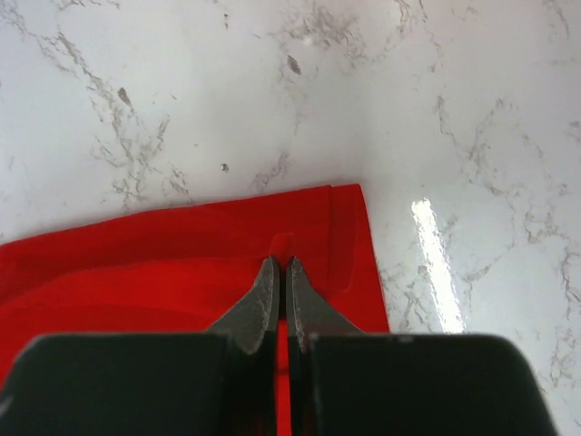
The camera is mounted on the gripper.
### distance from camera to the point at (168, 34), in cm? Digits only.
24

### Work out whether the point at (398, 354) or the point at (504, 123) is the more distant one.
point at (504, 123)

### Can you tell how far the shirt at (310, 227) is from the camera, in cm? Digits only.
23

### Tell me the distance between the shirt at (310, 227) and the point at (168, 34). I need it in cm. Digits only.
16

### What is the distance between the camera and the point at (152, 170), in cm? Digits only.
26

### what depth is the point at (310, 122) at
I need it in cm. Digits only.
23

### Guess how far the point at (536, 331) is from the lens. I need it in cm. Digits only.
21

